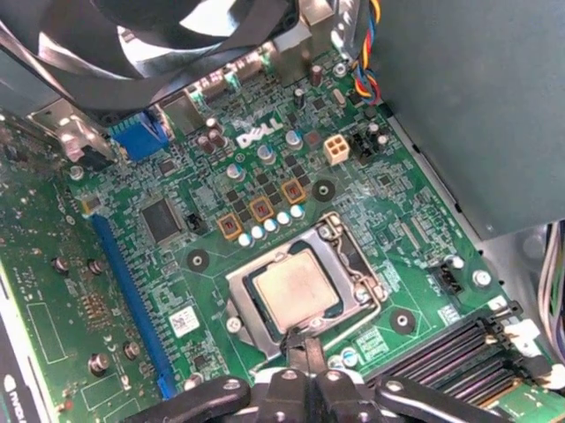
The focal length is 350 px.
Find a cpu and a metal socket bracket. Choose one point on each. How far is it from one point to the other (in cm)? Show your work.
Cpu: pixel (294, 291), depth: about 17.1 cm
Metal socket bracket: pixel (357, 270), depth: about 17.5 cm
Difference across the image: about 3.3 cm
Depth difference = 17.5 - 17.1 = 0.4 cm
Total distance = sqrt(difference across the image^2 + depth difference^2) = sqrt(3.3^2 + 0.4^2) = 3.3 cm
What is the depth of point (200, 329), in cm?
17.7
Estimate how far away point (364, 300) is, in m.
0.171
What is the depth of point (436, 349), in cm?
16.1
